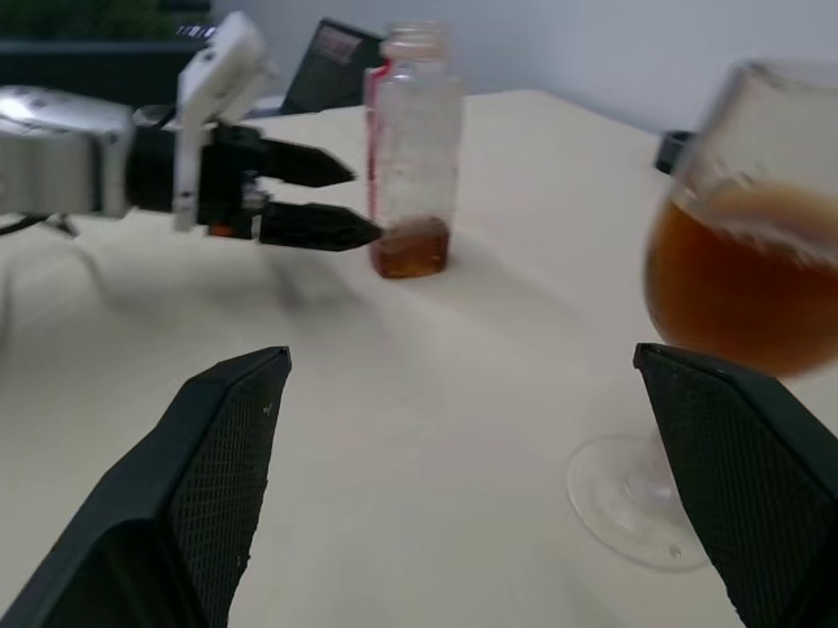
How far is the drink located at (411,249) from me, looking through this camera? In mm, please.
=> Approx. 370 millimetres.
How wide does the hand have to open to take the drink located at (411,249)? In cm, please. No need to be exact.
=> Approx. 6 centimetres.
